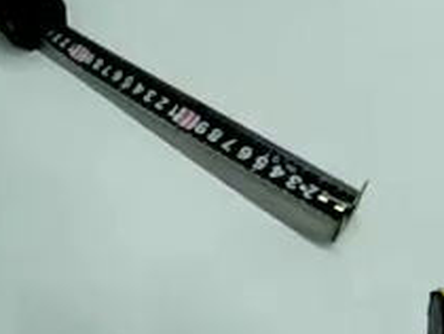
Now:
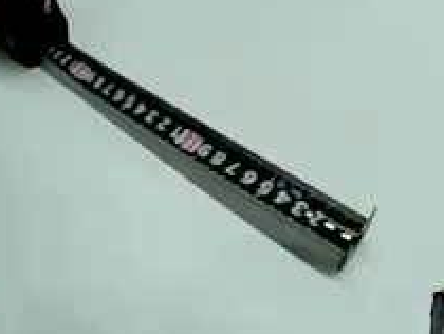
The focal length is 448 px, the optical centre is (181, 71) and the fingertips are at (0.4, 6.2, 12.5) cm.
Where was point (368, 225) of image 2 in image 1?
[360, 197]
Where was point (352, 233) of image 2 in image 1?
[345, 205]
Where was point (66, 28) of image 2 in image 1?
[64, 12]
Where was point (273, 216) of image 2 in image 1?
[268, 190]
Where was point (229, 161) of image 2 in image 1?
[225, 137]
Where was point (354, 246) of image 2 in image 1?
[346, 217]
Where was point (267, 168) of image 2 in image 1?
[262, 143]
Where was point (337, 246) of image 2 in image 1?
[330, 217]
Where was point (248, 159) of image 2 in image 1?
[243, 135]
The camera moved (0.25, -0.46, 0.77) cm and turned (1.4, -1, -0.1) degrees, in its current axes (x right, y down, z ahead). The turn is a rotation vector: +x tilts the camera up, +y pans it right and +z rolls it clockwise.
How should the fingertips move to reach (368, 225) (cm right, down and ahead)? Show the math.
Same point in image 1: (360, 197)
Lens distortion: too large to triangulate
Depth by eye: about 18.0 cm
Right of the camera: about 8.4 cm
Down from the camera: about 6.9 cm
Offset = (right, down, depth) - fingertips = (8.4, 6.9, 18.0) - (0.4, 6.2, 12.5) = (8.0, 0.7, 5.5) cm
Would closing now pinch that exact spot? no
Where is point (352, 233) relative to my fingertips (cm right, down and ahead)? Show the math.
Same point in image 1: (345, 205)
Lens distortion: too large to triangulate
Depth by eye: about 17.9 cm
Right of the camera: about 7.6 cm
Down from the camera: about 7.2 cm
Offset = (right, down, depth) - fingertips = (7.6, 7.2, 17.9) - (0.4, 6.2, 12.5) = (7.2, 1.0, 5.4) cm
Would closing now pinch that exact spot? no
